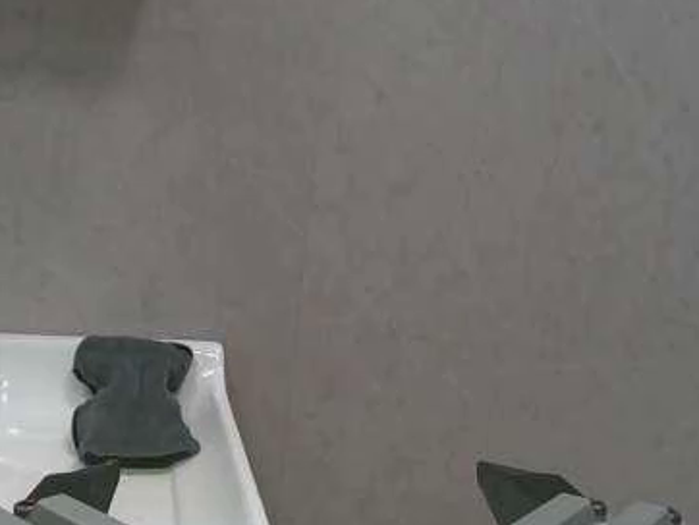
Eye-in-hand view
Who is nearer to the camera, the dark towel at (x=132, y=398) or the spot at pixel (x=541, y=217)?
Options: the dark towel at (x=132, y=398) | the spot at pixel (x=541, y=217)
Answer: the dark towel at (x=132, y=398)
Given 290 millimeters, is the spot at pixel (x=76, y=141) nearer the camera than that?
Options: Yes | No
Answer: No
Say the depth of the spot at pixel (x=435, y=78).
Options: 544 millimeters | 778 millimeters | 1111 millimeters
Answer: 778 millimeters
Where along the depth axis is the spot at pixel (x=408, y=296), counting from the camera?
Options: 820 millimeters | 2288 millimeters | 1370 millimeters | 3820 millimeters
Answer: 820 millimeters
